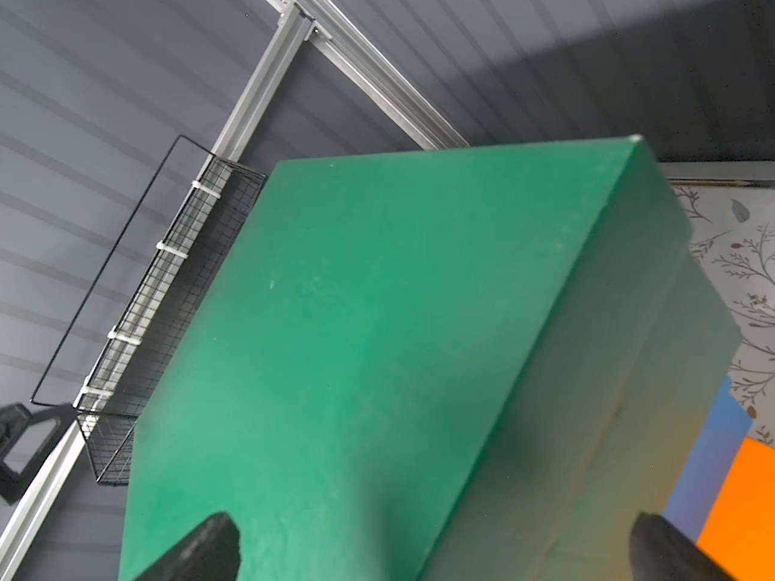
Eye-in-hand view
in-plane offset from the tool axis to the green box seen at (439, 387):
left by 0.1 centimeters, then up by 2.2 centimeters
forward gap from the fingertips along the tool axis to the green box:
2.5 centimeters
